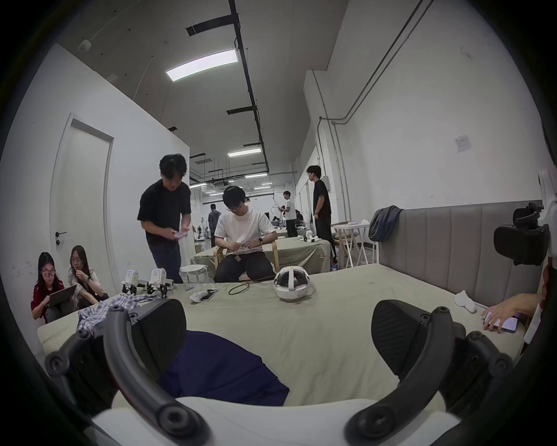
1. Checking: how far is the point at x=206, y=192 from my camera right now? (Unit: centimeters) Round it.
Somewhere near 763 cm.
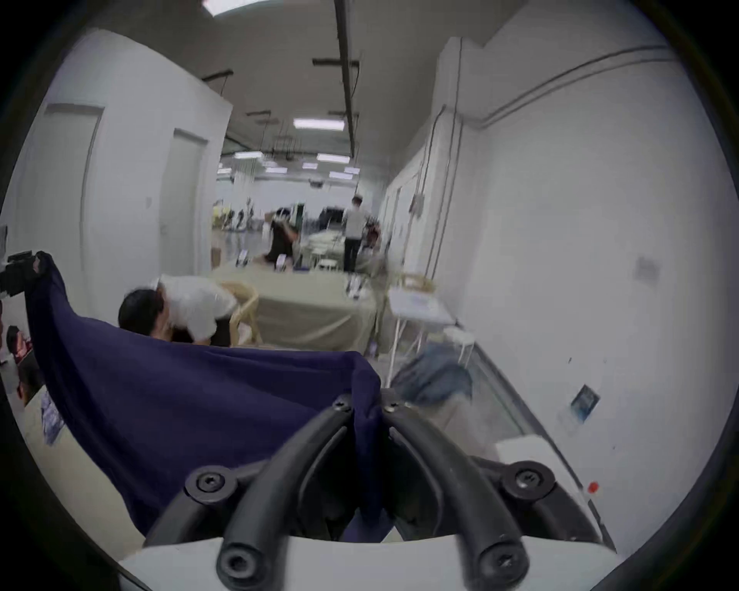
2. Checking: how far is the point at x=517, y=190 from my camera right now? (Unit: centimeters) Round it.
Somewhere near 185 cm.
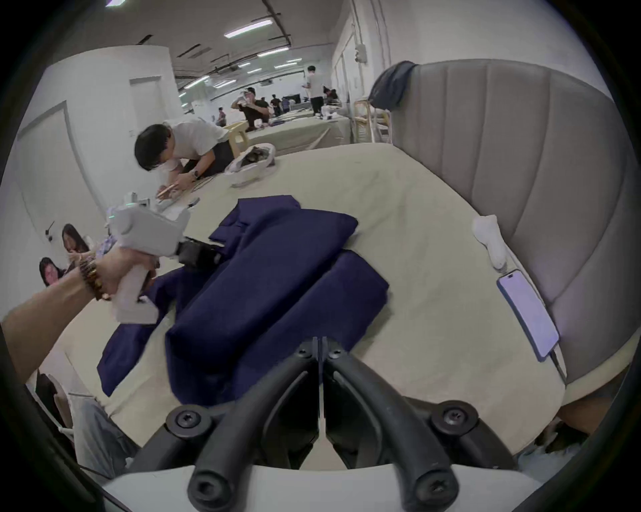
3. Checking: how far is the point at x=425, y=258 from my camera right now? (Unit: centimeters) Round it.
Somewhere near 29 cm.
